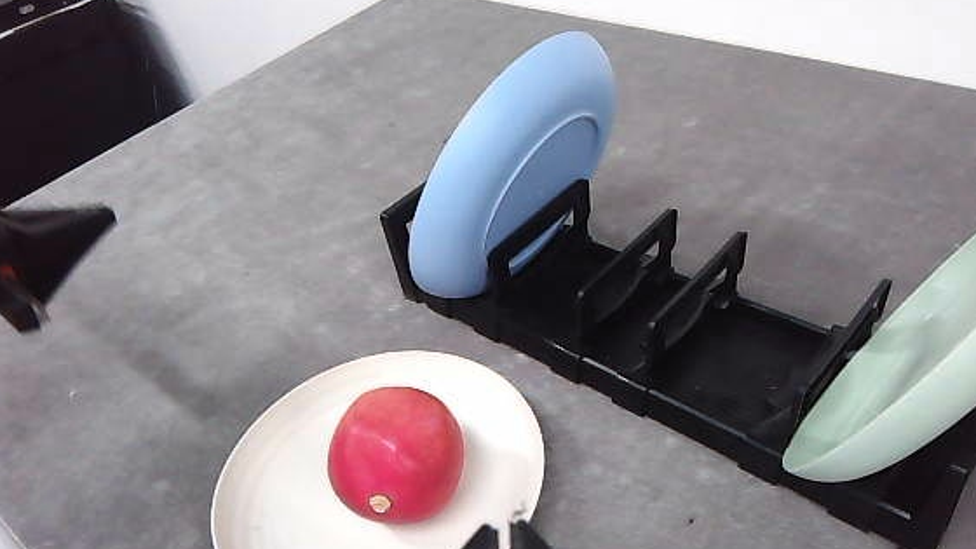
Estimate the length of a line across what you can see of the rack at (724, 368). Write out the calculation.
True size ~ 13.1 cm
Edge pixels: (646, 415), (740, 232)
Size in pixels = sqrt((740 - 646)**2 + (415 - 232)**2) = 206 px
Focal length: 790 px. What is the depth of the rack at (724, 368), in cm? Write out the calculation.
Distance = focal length * true size / size in pixels = 790 * 13.1 / 206 = 50.2 cm
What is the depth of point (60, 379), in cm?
61.9
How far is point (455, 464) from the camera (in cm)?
45.3
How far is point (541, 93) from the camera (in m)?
0.457
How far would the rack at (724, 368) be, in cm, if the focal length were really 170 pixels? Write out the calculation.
Distance = focal length * true size / size in pixels = 170 * 13.1 / 206 = 10.8 cm
